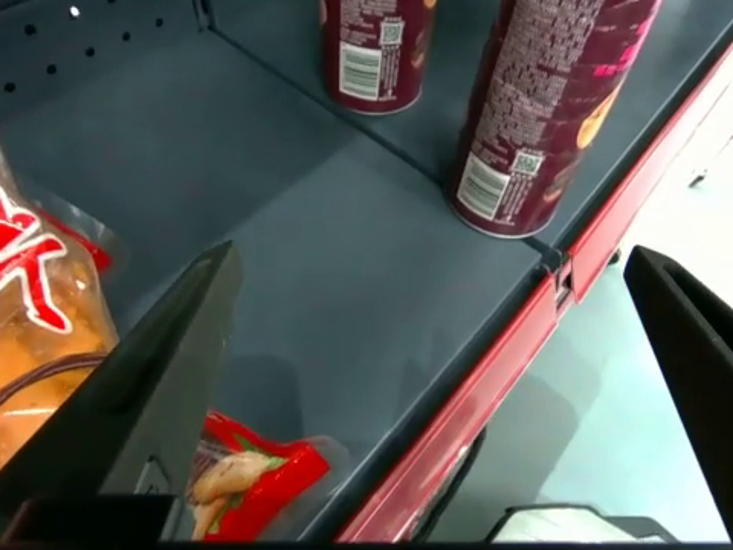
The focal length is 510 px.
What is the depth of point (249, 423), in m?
0.216
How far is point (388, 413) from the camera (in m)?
0.224
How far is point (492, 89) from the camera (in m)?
0.223
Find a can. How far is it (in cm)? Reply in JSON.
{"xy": [374, 29], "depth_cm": 27.1}
